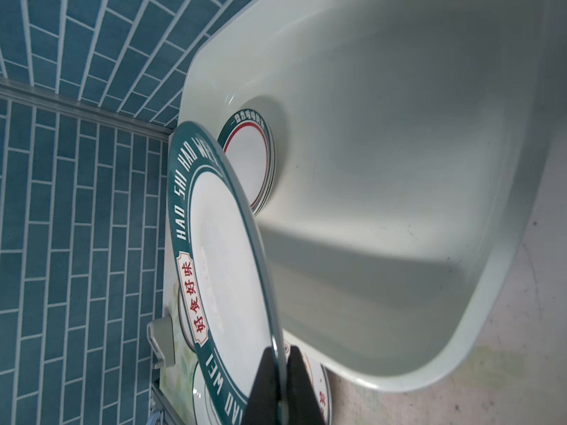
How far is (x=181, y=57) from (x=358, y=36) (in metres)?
0.339

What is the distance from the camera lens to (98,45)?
424 mm

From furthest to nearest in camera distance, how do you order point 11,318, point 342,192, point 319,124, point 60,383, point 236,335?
point 60,383 > point 11,318 > point 319,124 > point 342,192 > point 236,335

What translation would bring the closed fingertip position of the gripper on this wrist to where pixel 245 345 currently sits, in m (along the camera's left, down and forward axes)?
(0.020, 0.023, 0.052)

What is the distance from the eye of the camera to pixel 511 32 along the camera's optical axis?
19.4 cm

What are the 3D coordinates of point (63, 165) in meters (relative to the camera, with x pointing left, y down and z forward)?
(0.555, -0.111, 0.596)

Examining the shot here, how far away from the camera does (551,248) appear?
0.568 feet

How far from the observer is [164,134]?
75.4cm

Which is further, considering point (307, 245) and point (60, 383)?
point (60, 383)

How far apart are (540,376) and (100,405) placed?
0.901m

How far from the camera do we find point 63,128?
23.60 inches

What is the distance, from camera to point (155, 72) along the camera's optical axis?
496 mm

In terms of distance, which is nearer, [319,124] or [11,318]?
[319,124]

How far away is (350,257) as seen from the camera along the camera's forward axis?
0.900 ft

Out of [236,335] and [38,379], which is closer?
[236,335]

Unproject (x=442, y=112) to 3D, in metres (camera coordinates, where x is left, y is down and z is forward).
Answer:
(-0.141, -0.083, 0.219)

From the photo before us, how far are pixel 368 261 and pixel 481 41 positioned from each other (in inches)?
7.95

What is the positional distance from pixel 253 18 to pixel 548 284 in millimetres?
388

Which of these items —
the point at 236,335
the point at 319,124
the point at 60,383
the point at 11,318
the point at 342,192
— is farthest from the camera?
the point at 60,383

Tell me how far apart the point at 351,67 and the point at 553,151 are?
19.2cm

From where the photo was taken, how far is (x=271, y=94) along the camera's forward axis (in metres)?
0.384

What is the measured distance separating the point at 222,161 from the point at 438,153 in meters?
0.201

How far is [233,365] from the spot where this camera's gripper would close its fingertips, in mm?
78

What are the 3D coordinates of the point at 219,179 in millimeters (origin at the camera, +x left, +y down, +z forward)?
(36, -17, 133)

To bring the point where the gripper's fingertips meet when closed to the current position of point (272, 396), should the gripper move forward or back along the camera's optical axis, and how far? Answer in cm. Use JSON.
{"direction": "back", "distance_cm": 2.5}

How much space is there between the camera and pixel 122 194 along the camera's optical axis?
683mm

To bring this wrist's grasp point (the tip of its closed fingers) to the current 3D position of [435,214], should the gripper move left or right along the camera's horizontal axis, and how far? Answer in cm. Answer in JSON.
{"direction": "right", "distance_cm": 13.9}
